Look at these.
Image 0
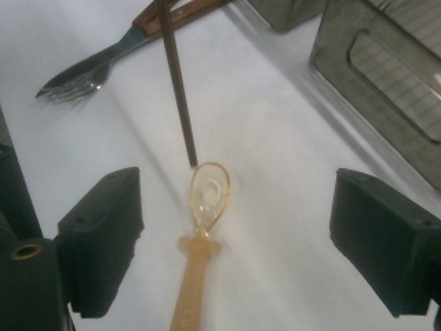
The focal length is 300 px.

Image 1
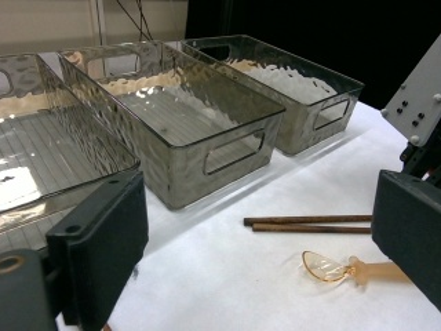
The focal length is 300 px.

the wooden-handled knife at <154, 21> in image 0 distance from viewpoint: 27 cm
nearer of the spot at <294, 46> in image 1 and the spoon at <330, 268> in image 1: The spoon at <330, 268> in image 1
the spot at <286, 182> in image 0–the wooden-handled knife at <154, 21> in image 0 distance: 18 cm
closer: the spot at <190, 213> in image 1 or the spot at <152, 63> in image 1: The spot at <190, 213> in image 1
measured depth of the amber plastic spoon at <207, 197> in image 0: 21 cm
